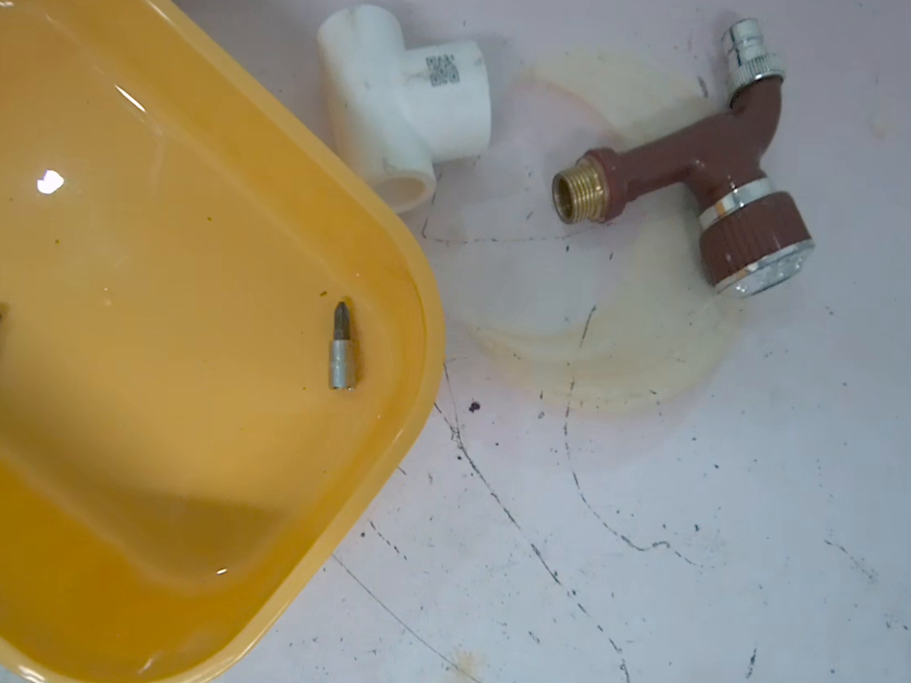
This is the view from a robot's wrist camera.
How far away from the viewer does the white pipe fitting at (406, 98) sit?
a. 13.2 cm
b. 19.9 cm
b
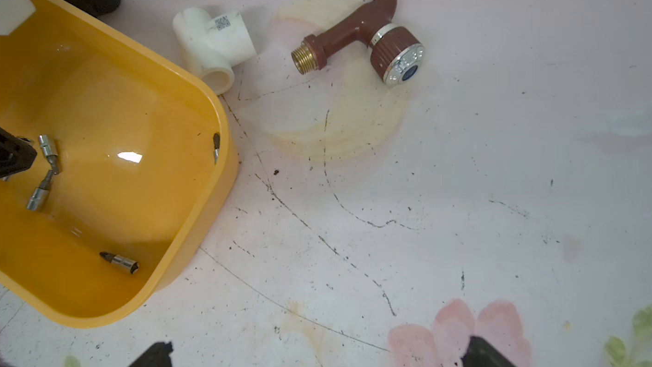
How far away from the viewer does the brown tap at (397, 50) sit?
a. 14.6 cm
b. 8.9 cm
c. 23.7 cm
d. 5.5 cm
c
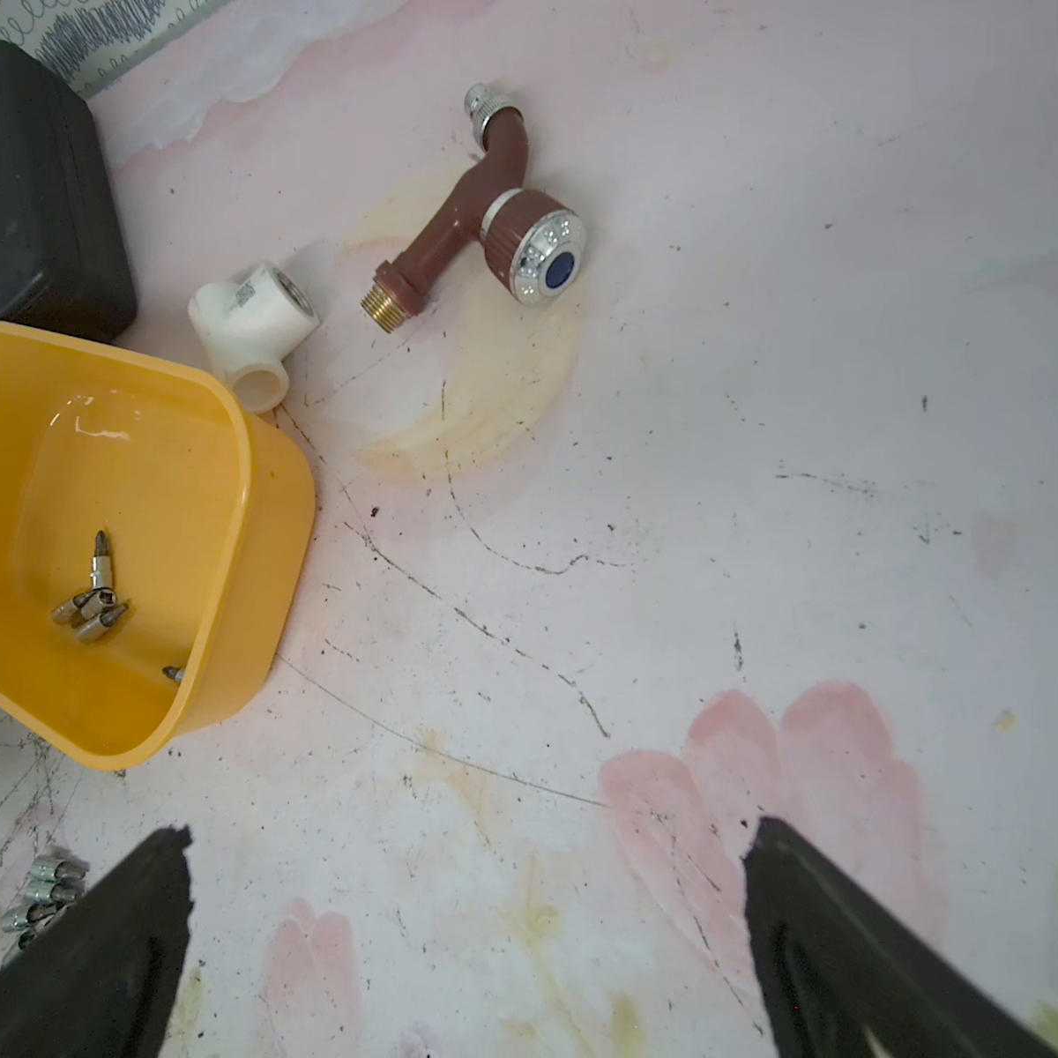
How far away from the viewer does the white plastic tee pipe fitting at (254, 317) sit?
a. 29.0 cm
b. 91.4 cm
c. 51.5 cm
a
